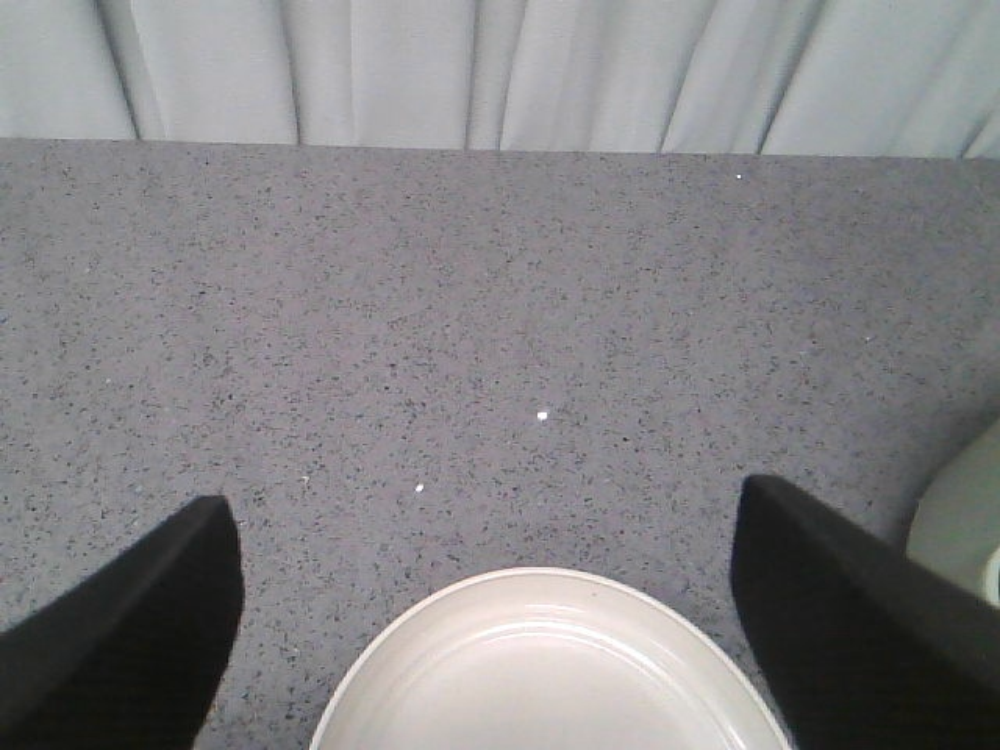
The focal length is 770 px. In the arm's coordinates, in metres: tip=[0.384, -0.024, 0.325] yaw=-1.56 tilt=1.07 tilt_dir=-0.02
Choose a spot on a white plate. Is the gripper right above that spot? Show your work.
White plate: pixel (539, 658)
Spot straight below the gripper: below the picture
Offset right in the picture ≈ 0.044 m
Offset up in the picture ≈ 0.058 m
Picture right, in the arm's axes = (cos(yaw), sin(yaw)) = (cos(-1.56), sin(-1.56)) = (0.011, -1.000)
Picture up, in the arm's axes = (-sin(yaw), cos(yaw)) = (1.000, 0.011)
Move = offset right × picture right + offset up × picture up = 0.044 × (0.011, -1.000) + 0.058 × (1.000, 0.011) = (0.058, -0.043) m
Target = tip + move = (0.384, -0.024) + (0.058, -0.043) = (0.442, -0.067) m
Length of the move = √(0.058² + (-0.043)²) = 0.072 m
Lined up (within 0.02 m)? 0.072 ≥ 0.02, so no
